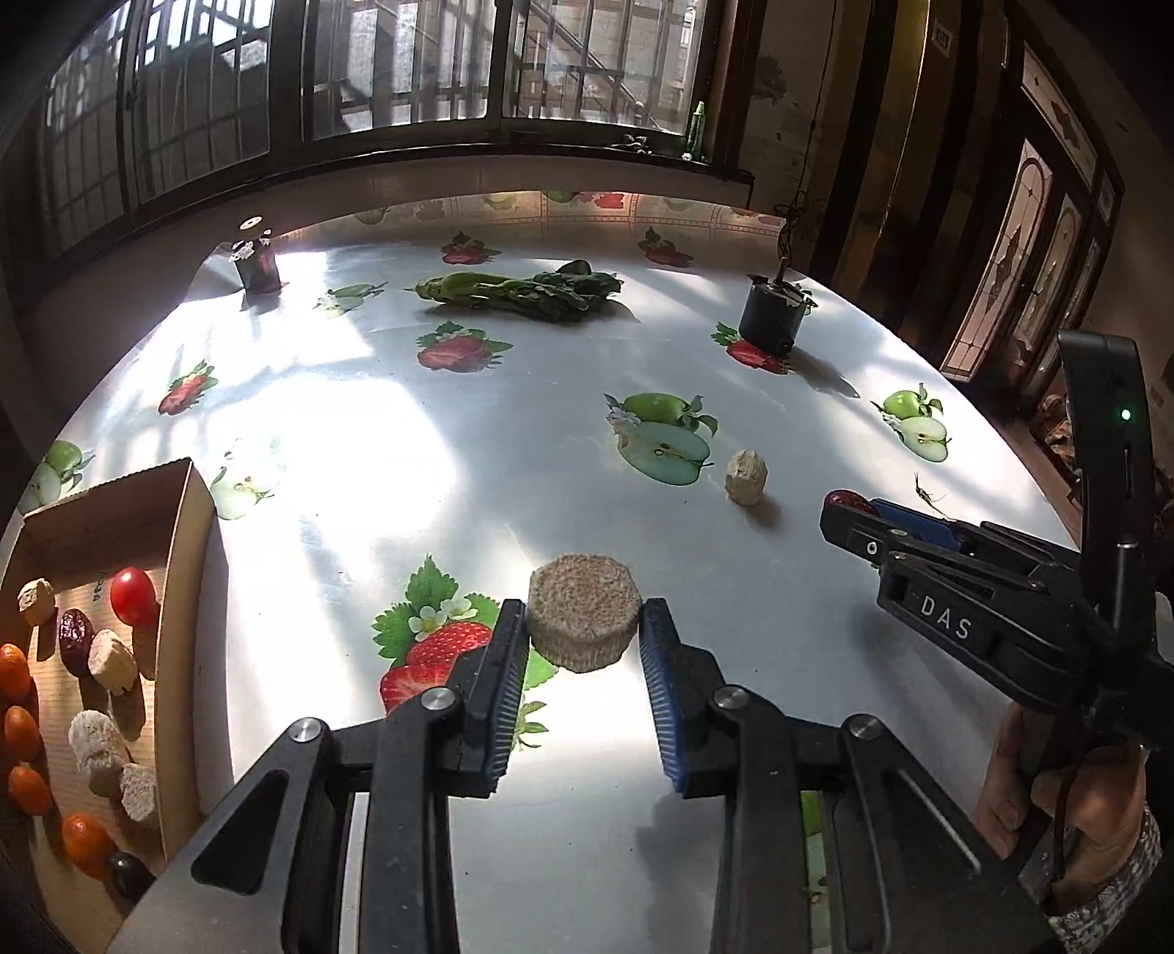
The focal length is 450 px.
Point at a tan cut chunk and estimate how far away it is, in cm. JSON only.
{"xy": [585, 601], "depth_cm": 11.2}
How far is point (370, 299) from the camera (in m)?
0.399
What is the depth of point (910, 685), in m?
0.174
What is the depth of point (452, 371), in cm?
31.2
